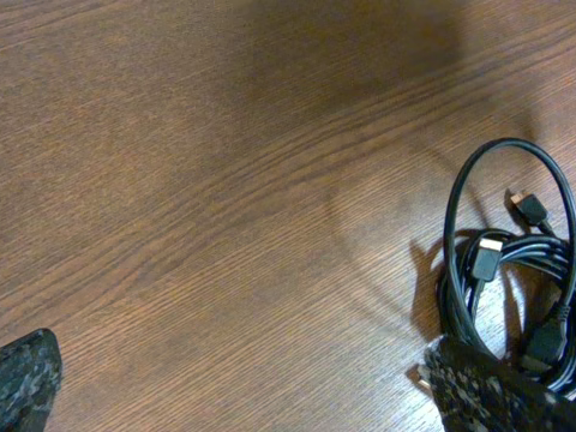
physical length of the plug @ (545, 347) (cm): 5.0
